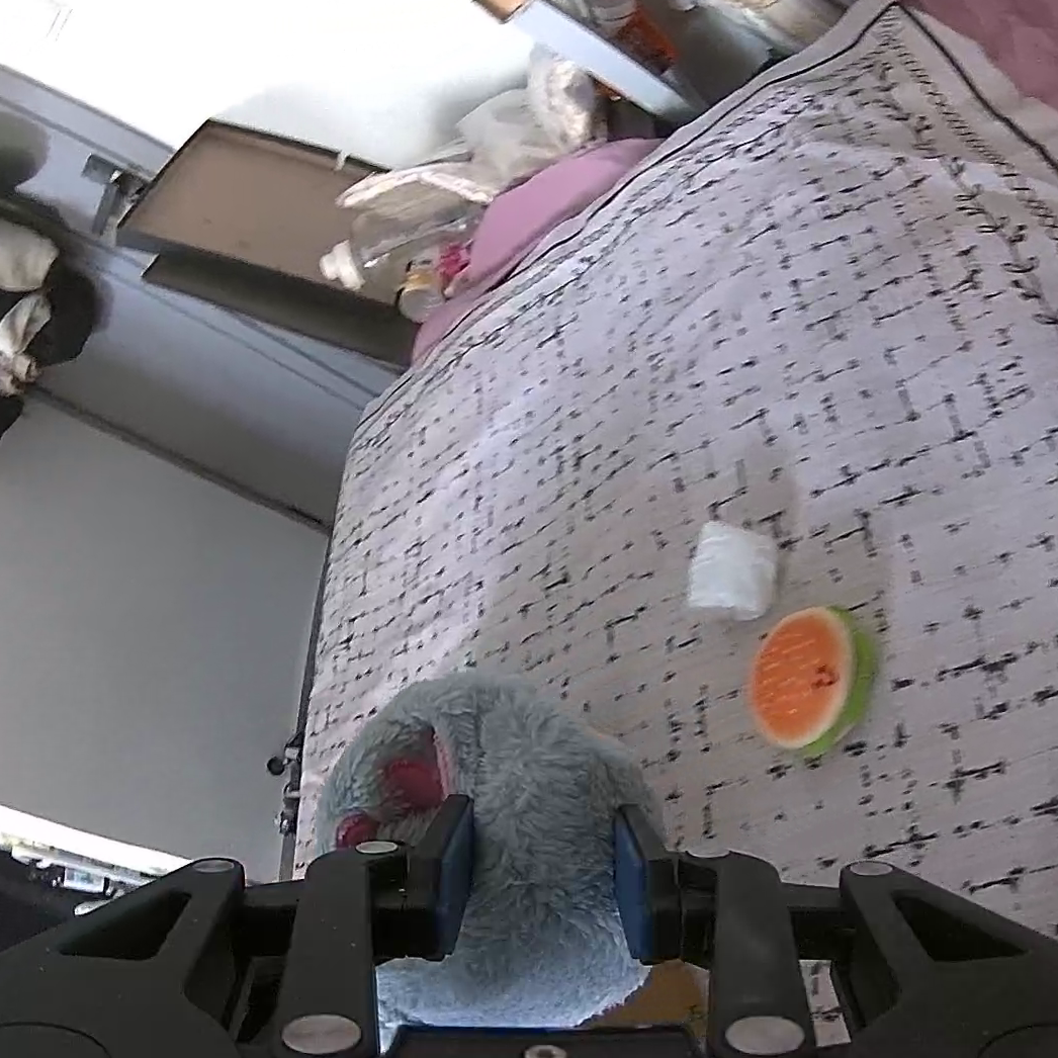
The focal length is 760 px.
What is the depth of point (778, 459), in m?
0.359
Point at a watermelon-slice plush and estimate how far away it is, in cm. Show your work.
Position in the image: (817, 659)
Opposite edges: (784, 746), (841, 609)
Apparent size = sqrt((841 - 784)^2 + (746 - 609)^2) = 148 px
Real size ≈ 5.9 cm
Distance = focal length * real size / apparent size = 760 * 5.9 / 148 = 30.3 cm
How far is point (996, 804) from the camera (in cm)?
23.3
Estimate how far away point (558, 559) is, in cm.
47.5
